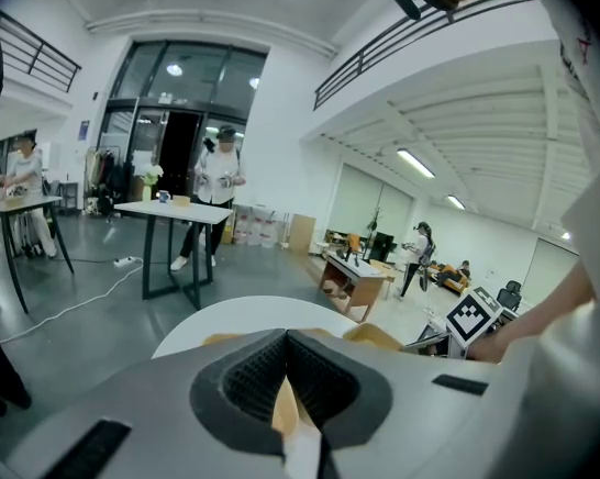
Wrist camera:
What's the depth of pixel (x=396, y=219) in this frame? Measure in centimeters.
520.6 centimeters

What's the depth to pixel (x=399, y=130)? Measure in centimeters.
200.1 centimeters

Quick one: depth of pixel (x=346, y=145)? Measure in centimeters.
370.8 centimeters

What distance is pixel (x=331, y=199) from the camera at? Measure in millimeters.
4074 millimeters

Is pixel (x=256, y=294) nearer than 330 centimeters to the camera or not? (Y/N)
Y

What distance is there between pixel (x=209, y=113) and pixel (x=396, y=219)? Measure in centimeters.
594.6 centimeters

